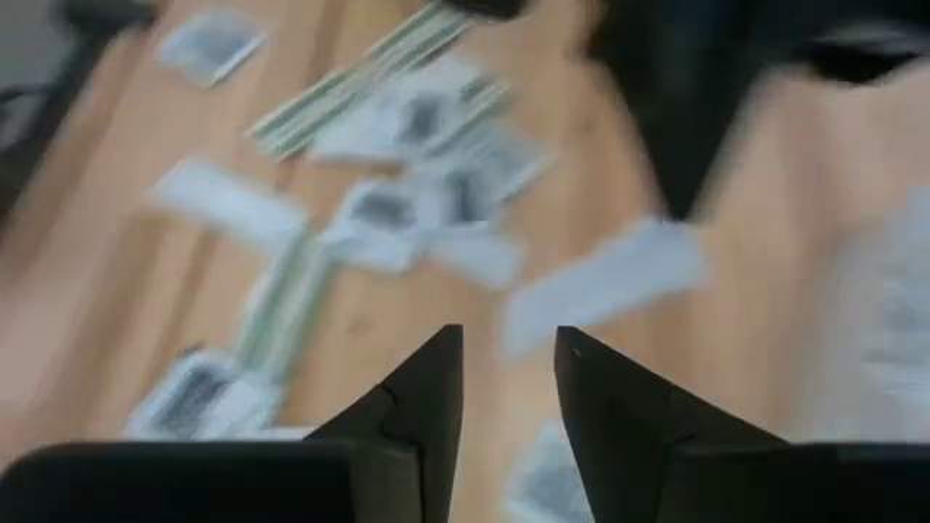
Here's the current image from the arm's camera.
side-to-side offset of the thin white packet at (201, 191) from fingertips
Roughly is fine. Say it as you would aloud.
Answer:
left by seven inches
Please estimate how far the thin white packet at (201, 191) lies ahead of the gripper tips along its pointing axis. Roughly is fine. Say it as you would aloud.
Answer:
seven inches
